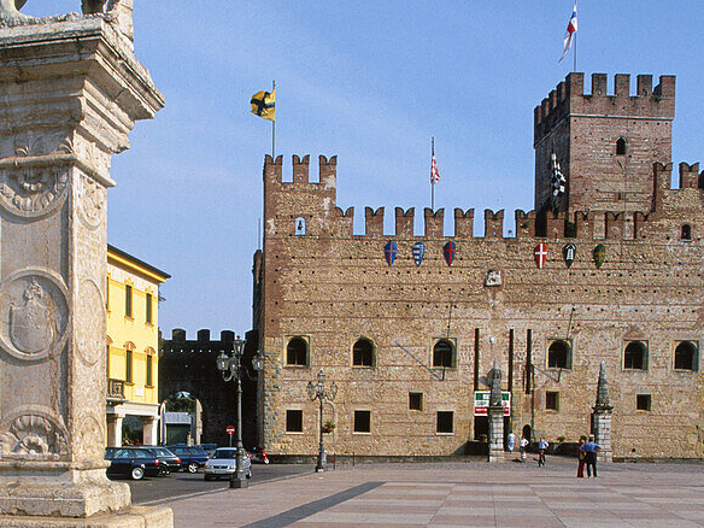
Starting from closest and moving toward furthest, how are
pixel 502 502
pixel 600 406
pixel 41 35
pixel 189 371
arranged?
pixel 41 35, pixel 502 502, pixel 600 406, pixel 189 371

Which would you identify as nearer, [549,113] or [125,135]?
[125,135]

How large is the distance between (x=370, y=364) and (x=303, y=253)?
256 inches

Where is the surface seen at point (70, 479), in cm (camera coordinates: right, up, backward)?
(-165, -126, -567)

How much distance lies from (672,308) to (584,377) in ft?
18.9

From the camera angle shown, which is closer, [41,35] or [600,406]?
[41,35]

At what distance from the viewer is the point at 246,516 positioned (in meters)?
16.1

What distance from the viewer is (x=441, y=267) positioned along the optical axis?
1979 inches

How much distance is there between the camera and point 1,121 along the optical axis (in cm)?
602

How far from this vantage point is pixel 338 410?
49425 mm

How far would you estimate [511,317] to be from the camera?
50570mm

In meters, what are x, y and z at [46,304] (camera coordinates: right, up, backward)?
(-1.85, -0.25, -5.82)

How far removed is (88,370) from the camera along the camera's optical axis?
234 inches

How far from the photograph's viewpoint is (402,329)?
49912 mm

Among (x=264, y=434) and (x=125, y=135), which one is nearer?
(x=125, y=135)

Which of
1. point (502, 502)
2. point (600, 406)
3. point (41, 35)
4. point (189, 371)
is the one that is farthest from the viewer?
point (189, 371)

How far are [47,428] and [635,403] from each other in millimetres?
48307

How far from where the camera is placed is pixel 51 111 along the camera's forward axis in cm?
591

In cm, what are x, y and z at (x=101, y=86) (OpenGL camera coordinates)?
(-157, 112, -605)

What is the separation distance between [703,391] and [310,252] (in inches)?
819

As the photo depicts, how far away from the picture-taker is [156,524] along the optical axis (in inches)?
242

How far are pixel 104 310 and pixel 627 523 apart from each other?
1129cm

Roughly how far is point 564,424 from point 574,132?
15.9m
